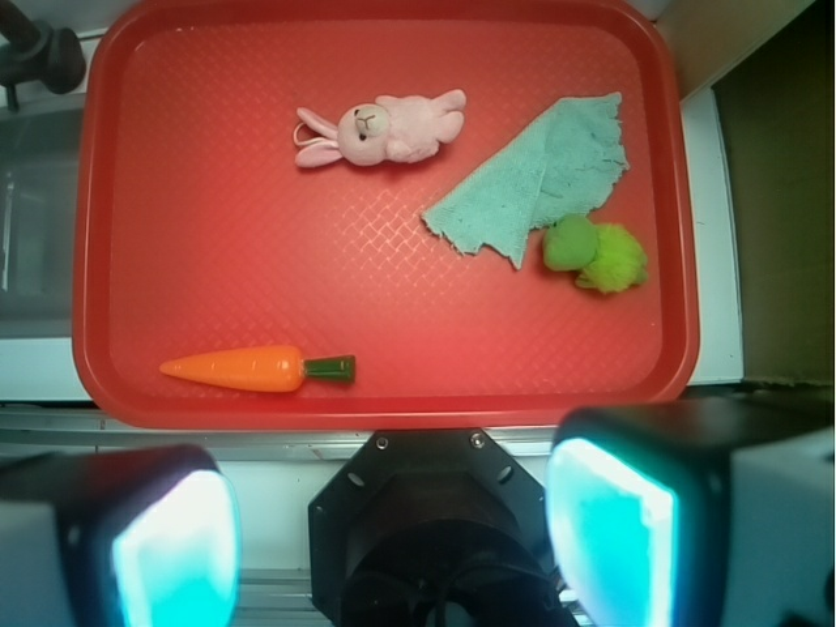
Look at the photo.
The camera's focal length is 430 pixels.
required jaw opening for the green animal at column 594, row 255 (cm)	4.2
measured distance the green animal at column 594, row 255 to the toy carrot at column 256, row 370 (cm)	21.9
camera range to the pink bunny at column 379, row 131 (cm)	26.1
estimated depth of the red tray at column 393, row 409 (cm)	27.5
